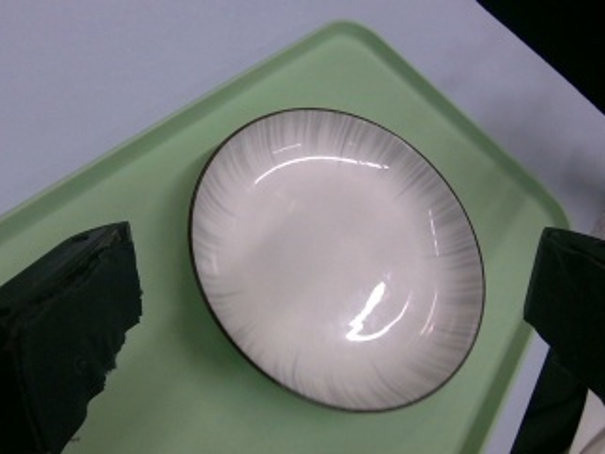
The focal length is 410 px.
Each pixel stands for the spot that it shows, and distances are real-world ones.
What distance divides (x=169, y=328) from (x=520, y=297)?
24.6cm

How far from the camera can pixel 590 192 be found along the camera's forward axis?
390mm

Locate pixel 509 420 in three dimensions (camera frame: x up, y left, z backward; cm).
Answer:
(-12.2, -13.0, -25.8)

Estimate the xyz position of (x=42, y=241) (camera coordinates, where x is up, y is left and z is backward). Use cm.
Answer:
(-0.7, 13.3, -20.6)

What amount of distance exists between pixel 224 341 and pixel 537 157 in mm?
333

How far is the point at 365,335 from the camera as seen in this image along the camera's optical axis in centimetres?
23.8

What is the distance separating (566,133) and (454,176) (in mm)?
175

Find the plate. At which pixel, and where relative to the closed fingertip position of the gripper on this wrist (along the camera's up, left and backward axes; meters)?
[337,256], offset (-0.011, -0.015, -0.142)

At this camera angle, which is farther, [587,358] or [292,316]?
[292,316]

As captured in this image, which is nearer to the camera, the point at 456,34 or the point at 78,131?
the point at 78,131

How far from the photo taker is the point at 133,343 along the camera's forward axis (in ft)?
0.665

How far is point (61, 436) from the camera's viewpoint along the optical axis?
0.062 metres

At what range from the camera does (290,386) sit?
19.5 cm

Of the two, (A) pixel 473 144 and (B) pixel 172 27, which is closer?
(B) pixel 172 27

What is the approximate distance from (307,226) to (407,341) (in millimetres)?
90

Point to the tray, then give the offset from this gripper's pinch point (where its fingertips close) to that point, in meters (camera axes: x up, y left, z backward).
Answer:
(167, 398), offset (-0.076, 0.073, -0.084)

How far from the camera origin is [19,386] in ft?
0.180

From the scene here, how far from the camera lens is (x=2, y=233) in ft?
0.645

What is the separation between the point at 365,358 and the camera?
229mm
